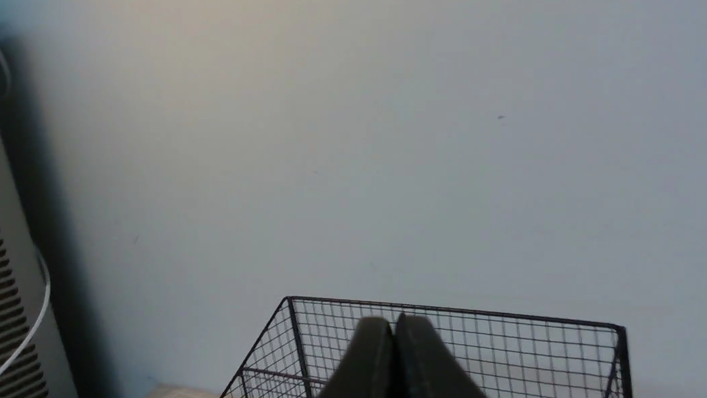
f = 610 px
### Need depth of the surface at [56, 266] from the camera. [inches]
From the viewpoint of this photo, the surface at [56, 266] is 48.0 in away.

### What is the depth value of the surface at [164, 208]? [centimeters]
Seen from the camera, the surface at [164, 208] lies at a depth of 98.8 cm.

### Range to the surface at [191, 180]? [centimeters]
The surface at [191, 180] has a depth from the camera of 93.1 cm.

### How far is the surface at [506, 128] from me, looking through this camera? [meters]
In this image, the depth of the surface at [506, 128] is roughly 0.633 m.

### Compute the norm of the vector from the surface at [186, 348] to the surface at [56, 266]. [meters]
The surface at [186, 348] and the surface at [56, 266] are 0.349 m apart.

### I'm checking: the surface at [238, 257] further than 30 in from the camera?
yes

